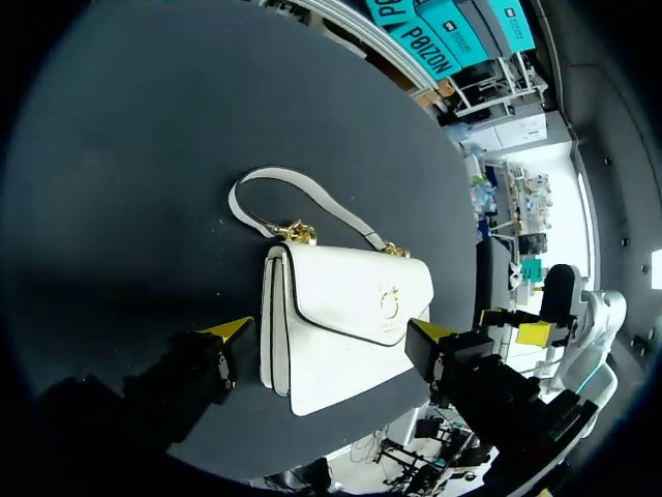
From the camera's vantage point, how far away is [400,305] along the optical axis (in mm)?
207

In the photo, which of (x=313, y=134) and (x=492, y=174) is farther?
(x=492, y=174)

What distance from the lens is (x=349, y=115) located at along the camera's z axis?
0.894 feet

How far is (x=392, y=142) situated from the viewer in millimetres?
334

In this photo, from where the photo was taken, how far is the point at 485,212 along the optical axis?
3374 mm

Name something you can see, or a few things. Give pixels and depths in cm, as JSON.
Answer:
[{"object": "handbag", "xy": [342, 311], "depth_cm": 16.1}]

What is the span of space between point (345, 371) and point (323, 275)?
81 millimetres

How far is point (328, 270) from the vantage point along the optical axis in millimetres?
162

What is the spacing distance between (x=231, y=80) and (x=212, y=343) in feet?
0.807

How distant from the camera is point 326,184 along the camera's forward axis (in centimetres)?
23.5

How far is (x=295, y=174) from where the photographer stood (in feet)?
0.671

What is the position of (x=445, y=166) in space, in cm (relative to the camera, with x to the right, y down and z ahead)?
(29.8, -20.9, 48.7)

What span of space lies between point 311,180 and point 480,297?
102.5 cm

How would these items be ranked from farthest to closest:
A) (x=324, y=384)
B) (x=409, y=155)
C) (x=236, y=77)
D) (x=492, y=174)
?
1. (x=492, y=174)
2. (x=409, y=155)
3. (x=236, y=77)
4. (x=324, y=384)

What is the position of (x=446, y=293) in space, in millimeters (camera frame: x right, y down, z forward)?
(248, 101, 416)

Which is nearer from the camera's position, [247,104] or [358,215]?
[247,104]

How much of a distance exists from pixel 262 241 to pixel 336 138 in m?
0.162

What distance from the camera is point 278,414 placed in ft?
0.565
